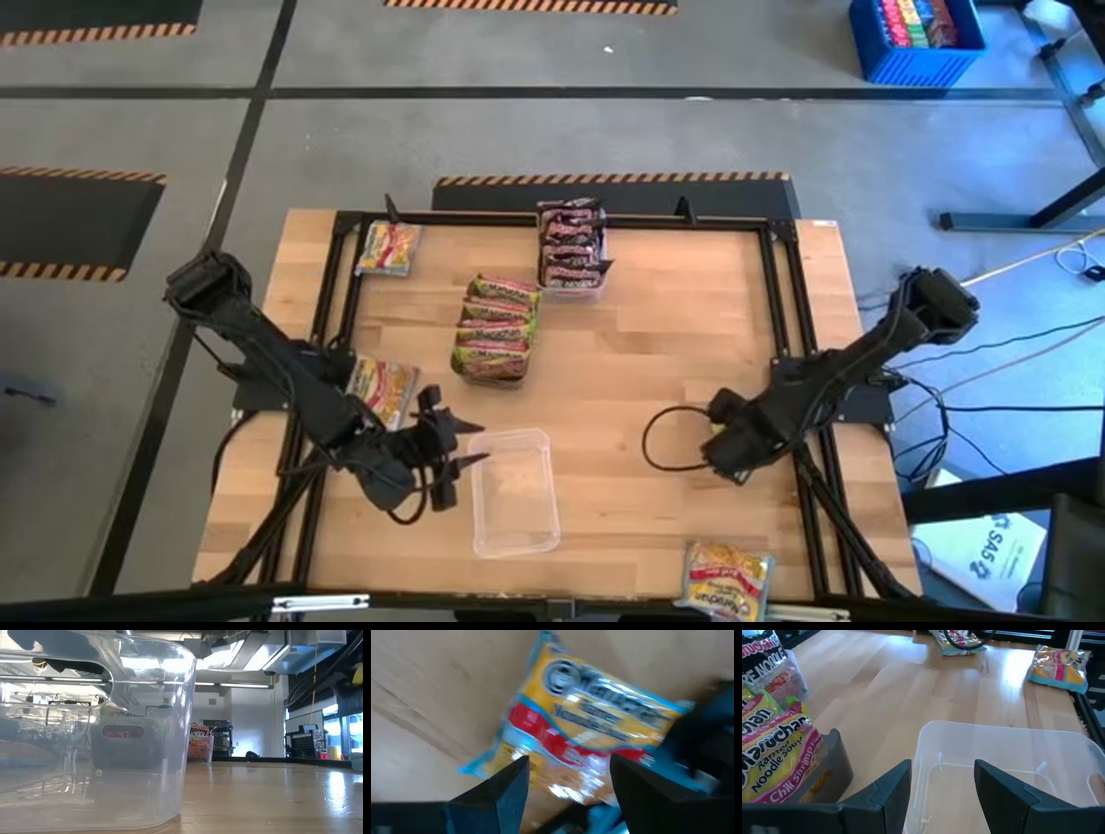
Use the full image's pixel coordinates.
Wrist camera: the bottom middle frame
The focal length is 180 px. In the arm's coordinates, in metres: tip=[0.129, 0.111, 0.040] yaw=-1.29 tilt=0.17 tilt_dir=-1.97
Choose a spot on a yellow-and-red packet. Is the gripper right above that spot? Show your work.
Yellow-and-red packet: at (589, 743)
Spot straight below the gripper: (563, 745)
Gap right in the picture ~ 0.020 m
Gap up in the picture ~ 0.000 m
Picture right, in the arm's axes = (cos(yaw), sin(yaw)) = (cos(-1.29), sin(-1.29)) = (0.277, -0.961)
Picture up, in the arm's axes = (-sin(yaw), cos(yaw)) = (0.961, 0.277)
Move = gap right * picture right + gap up * picture up = 0.020 * (0.277, -0.961) + 0.000 * (0.961, 0.277) = (0.006, -0.019) m
New position = tip + move = (0.129, 0.111) + (0.006, -0.019) = (0.135, 0.092) m
Length of the move = sqrt(0.006**2 + (-0.019)**2) = 0.01992 m
Lined up (within 0.02 m)? 0.01992 < 0.02, so yes
